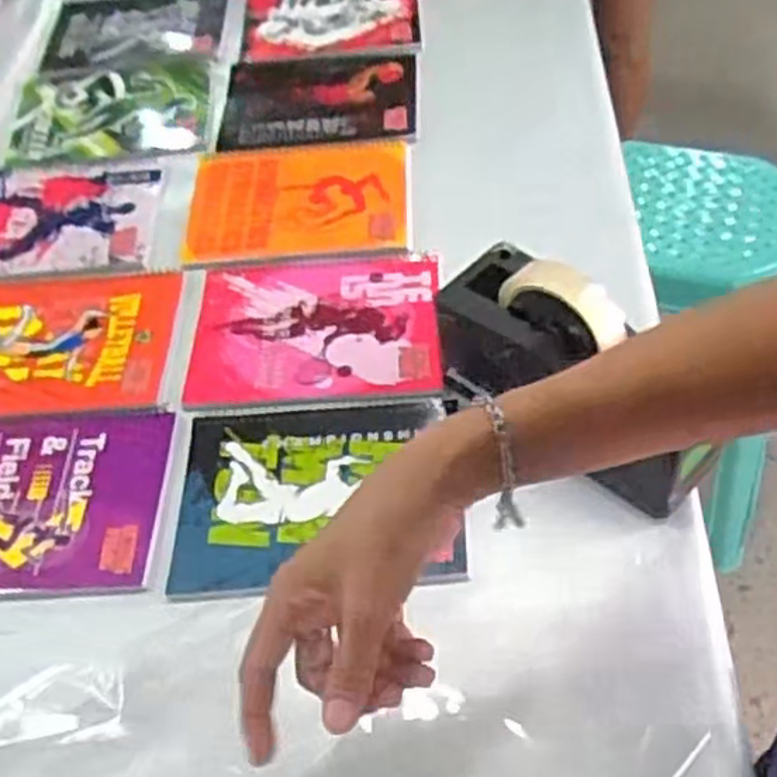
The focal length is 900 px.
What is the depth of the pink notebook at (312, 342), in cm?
71.8
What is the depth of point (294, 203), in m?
0.808
